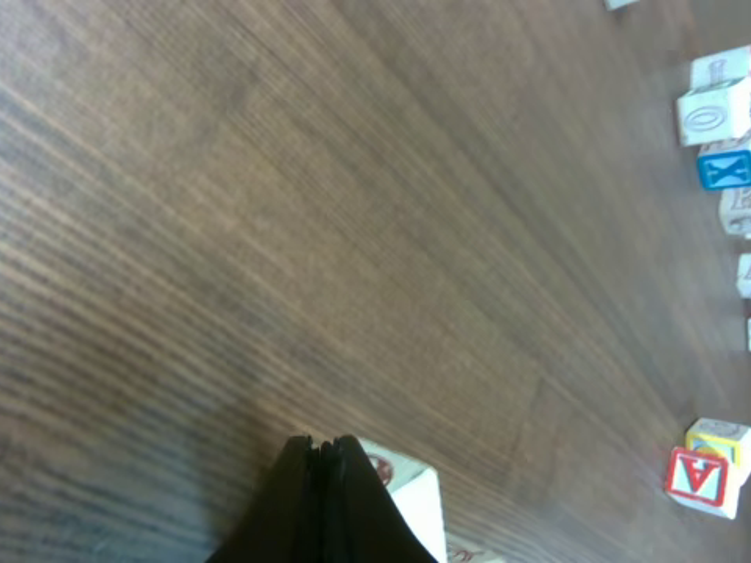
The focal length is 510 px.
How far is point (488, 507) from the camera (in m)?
0.189
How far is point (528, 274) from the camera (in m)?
0.202
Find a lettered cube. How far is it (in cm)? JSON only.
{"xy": [714, 107], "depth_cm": 29.4}
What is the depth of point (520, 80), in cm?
19.6
